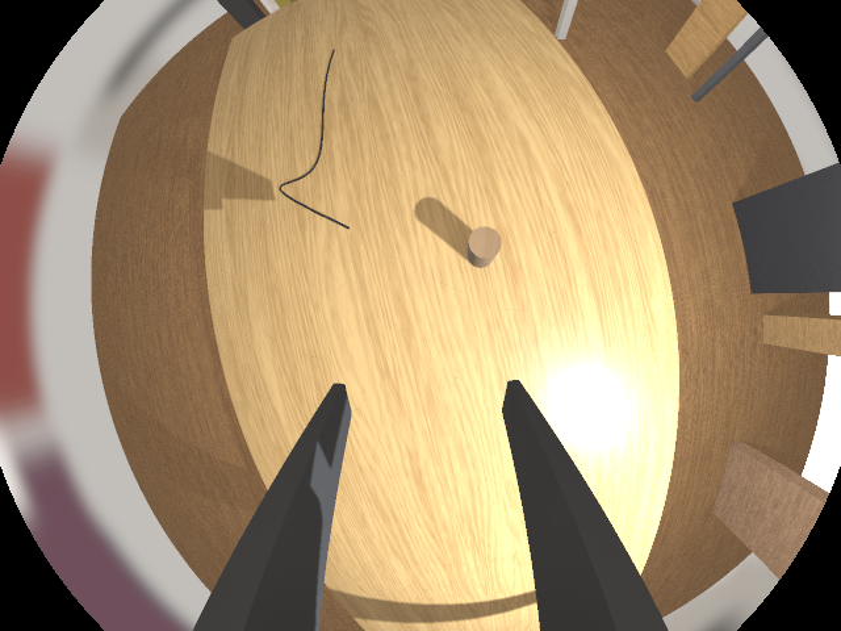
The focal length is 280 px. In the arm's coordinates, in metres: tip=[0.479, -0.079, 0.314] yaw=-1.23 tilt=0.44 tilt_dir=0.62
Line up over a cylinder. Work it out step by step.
Cylinder: at (482, 246)
Going straight down, the gripper lands at: (450, 334)
Gap right in the image ≈ 0.037 m
Gap up in the image ≈ 0.091 m
Image right, in the arm's axes = (cos(yaw), sin(yaw)) = (cos(-1.23), sin(-1.23)) = (0.334, -0.942)
Image up, in the arm's axes = (-sin(yaw), cos(yaw)) = (0.942, 0.334)
Move = gap right × image right + gap up × image up = 0.037 × (0.334, -0.942) + 0.091 × (0.942, 0.334) = (0.098, -0.004) m
Target = tip + move = (0.479, -0.079) + (0.098, -0.004) = (0.577, -0.083) m
Distance to move = √(0.098² + (-0.004)²) = 0.098 m
Lined up before the move (within 0.02 m)? 0.098 ≥ 0.02, so no
